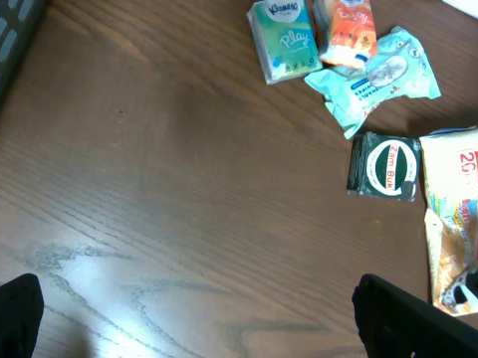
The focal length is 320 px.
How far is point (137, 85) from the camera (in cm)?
31.3
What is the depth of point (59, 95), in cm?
30.5
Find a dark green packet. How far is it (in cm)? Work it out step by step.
Position in the image: (386, 154)
Edge pixels: (351, 161), (417, 171)
Apparent span = sqrt((417 - 351)^2 + (171 - 161)^2) = 67 px
Actual span ≈ 6.5 cm
Distance from the camera = focal length * actual span / apparent span = 320 * 6.5 / 67 = 31.0 cm
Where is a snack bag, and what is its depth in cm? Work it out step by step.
Position in the image: (466, 153)
Edge pixels: (465, 129), (476, 311)
Apparent span = sqrt((476 - 465)^2 + (311 - 129)^2) = 182 px
Actual span ≈ 19.8 cm
Distance from the camera = focal length * actual span / apparent span = 320 * 19.8 / 182 = 34.8 cm
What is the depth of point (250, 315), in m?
0.335
